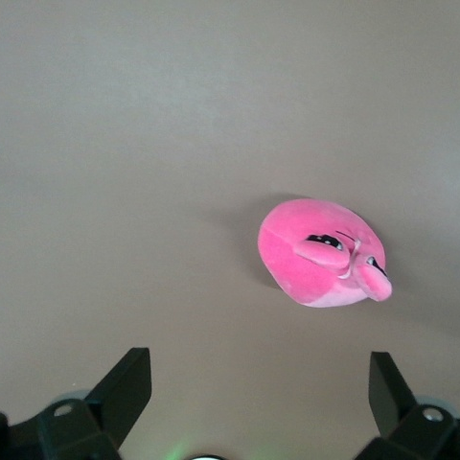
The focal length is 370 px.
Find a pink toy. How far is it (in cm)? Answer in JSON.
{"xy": [324, 256], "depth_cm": 41.7}
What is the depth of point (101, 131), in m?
0.580
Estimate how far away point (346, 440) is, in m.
0.678
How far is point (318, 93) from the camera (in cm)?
56.5
